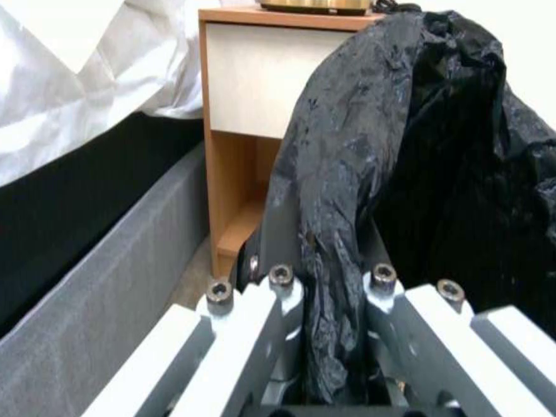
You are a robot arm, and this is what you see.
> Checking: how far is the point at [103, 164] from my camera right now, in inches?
About 18.8 in
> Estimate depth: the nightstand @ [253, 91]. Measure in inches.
About 22.0 in
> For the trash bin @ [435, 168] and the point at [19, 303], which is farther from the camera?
The point at [19, 303]
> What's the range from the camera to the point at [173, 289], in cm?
About 68.8 cm
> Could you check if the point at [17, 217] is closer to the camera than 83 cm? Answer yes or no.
Yes
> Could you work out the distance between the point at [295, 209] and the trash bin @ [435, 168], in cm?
About 12.0 cm
